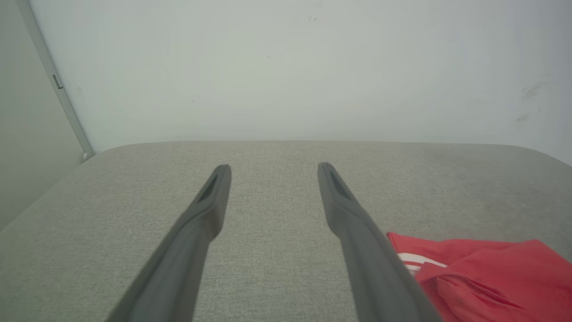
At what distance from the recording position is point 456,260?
23.1 cm

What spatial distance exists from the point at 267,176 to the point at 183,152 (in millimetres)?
199

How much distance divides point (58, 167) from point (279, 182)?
62.1 centimetres

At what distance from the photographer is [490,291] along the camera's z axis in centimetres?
16.7

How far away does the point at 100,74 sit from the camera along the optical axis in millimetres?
555

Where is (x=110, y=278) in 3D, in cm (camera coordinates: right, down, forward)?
(-17.9, 12.7, 21.6)

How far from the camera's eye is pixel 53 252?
0.779ft

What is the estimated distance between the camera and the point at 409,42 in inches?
22.24

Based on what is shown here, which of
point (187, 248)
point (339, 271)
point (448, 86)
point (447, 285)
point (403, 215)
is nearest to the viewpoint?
point (187, 248)

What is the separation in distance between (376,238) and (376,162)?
38.3 cm

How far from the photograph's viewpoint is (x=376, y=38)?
555mm

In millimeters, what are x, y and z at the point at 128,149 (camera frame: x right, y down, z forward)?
(-338, -11, 466)

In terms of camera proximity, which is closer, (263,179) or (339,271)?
(339,271)

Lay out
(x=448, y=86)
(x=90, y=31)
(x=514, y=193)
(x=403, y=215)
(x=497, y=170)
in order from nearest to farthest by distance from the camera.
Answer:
(x=403, y=215), (x=514, y=193), (x=497, y=170), (x=90, y=31), (x=448, y=86)

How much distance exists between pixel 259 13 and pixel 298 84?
7.54 inches

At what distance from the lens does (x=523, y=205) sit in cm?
32.3

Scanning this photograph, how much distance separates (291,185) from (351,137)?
0.406 m

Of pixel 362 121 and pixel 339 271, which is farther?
pixel 362 121

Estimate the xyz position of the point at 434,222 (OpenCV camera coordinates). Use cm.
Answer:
(20.0, 9.1, 29.0)

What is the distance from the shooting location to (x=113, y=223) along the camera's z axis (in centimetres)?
27.6

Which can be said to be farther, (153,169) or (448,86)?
(448,86)

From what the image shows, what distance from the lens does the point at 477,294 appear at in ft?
0.545

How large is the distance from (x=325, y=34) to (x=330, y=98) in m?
0.163
